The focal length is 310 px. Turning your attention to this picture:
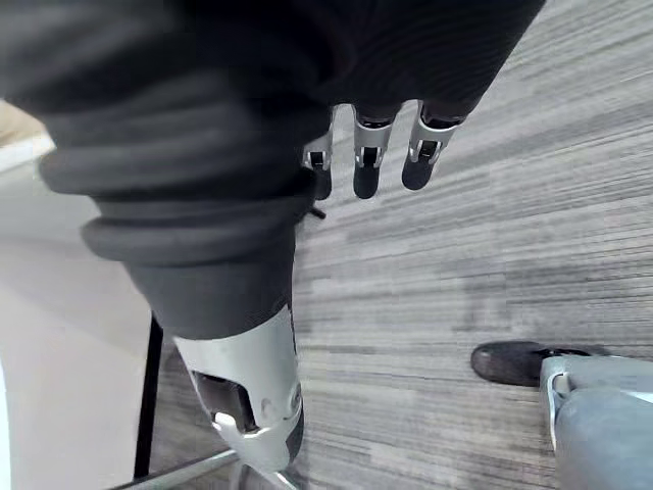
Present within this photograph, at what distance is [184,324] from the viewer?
0.063 metres

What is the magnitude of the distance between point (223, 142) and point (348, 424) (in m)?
0.702

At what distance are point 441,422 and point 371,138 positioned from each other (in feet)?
1.896

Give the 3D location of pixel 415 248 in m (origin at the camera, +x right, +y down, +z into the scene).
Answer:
(0.199, -0.015, 0.630)

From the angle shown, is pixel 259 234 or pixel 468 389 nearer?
pixel 259 234

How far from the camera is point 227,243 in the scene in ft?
0.180

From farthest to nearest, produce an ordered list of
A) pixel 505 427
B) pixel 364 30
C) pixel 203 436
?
pixel 203 436 → pixel 505 427 → pixel 364 30

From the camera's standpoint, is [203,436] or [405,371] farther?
[203,436]

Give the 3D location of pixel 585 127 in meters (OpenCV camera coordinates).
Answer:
(0.458, -0.221, 0.526)

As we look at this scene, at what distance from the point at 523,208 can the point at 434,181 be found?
17.1 centimetres

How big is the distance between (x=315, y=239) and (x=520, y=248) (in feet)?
1.427

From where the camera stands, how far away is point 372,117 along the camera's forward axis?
0.099m

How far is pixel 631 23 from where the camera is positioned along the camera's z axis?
1.682ft

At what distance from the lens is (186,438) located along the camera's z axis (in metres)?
0.907

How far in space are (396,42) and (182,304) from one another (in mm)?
63

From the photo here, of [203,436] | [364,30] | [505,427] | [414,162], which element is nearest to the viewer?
[364,30]

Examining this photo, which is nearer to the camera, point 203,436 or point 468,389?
point 468,389

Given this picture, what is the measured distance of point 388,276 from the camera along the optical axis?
0.650 meters

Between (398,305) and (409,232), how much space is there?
0.506 feet

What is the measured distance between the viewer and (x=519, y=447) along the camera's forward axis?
482 millimetres

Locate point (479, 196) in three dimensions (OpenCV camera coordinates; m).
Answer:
(0.307, -0.113, 0.590)

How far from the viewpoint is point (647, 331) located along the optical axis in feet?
1.418

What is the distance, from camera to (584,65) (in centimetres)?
54.3
